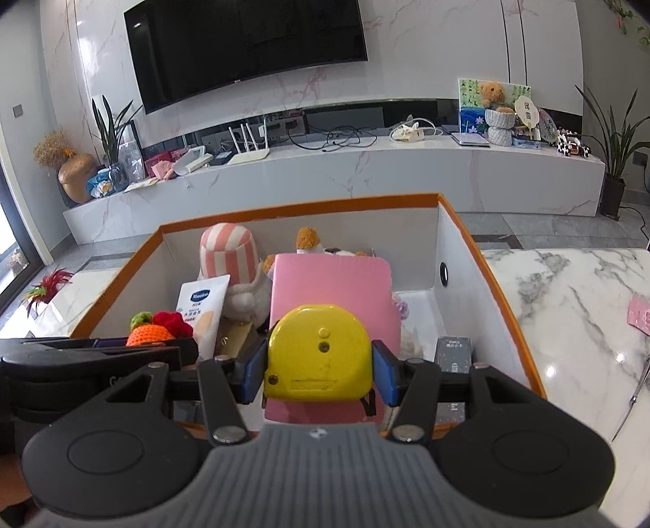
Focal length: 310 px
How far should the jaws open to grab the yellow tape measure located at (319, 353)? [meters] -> 0.041 metres.
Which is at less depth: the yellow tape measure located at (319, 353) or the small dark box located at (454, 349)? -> The yellow tape measure.
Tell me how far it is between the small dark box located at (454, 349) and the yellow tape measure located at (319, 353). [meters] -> 0.116 metres.
